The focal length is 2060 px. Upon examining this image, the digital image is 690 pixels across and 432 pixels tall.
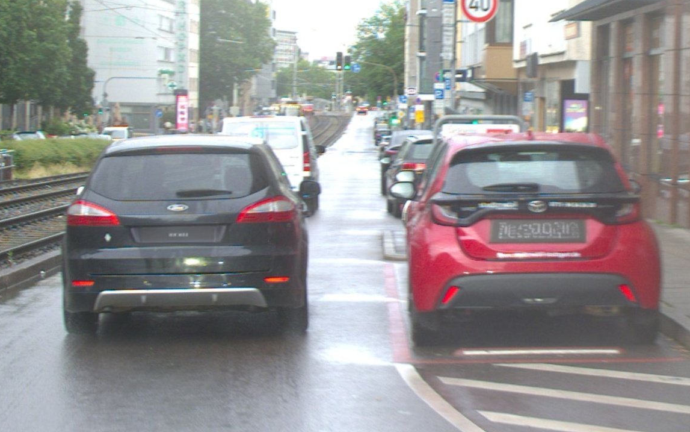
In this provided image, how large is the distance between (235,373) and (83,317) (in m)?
1.15

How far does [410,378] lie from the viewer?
1350cm

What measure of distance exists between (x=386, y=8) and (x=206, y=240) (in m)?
15.7

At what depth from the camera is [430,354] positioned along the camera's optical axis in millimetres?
14205

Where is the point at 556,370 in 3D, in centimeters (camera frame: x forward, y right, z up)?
(1378, 141, -103)

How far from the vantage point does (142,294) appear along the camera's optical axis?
1404cm

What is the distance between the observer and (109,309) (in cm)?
1411

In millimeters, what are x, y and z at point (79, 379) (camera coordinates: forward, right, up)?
(13988, -1799, -1099)

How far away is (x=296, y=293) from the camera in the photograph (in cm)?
1416

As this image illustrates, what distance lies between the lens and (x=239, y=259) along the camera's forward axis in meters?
14.1

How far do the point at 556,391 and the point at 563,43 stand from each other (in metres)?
39.0

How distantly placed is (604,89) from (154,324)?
103ft

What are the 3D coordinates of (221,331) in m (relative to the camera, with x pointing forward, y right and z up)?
(14.10, -0.84, -0.78)

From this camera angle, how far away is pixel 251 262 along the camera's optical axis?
553 inches

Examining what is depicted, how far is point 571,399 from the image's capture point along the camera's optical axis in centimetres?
1396

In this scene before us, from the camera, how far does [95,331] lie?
46.5 ft

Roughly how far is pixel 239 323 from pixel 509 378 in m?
2.46

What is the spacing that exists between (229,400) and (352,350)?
108 inches
